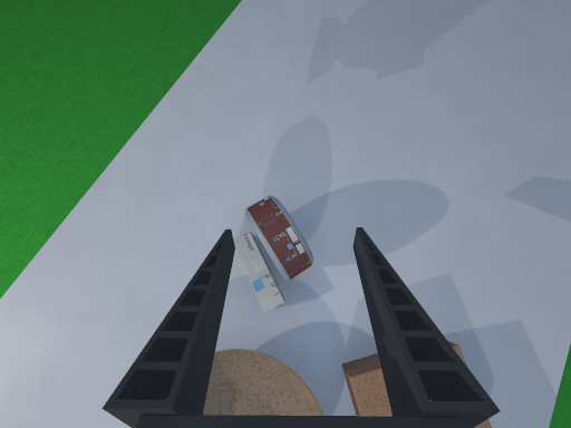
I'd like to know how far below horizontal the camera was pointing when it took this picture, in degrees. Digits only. 75
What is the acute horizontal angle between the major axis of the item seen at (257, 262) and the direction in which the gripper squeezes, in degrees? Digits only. 63
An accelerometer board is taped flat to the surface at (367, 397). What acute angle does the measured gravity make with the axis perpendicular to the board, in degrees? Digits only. 0
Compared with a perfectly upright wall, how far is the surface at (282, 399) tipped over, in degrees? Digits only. 61
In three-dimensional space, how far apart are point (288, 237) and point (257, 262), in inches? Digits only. 2.7
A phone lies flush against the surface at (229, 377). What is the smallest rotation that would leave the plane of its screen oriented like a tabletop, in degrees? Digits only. 30
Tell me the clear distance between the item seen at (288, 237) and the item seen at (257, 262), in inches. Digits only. 0.2
